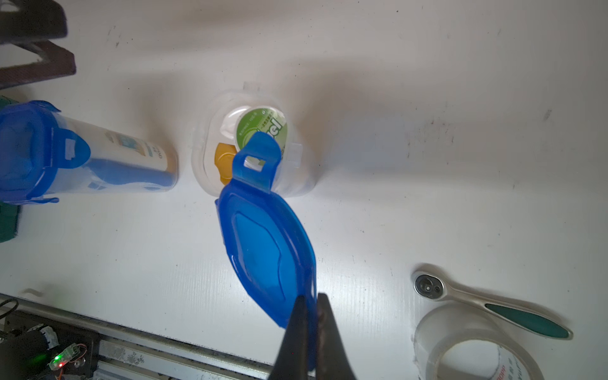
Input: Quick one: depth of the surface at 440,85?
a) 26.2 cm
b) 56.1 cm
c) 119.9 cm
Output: a
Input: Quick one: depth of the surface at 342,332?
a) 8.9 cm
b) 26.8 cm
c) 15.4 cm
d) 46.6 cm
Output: b
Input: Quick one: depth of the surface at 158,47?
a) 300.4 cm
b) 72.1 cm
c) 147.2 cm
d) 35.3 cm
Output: d
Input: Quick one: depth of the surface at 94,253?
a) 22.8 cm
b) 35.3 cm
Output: b
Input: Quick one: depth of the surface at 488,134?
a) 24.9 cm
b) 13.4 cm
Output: a
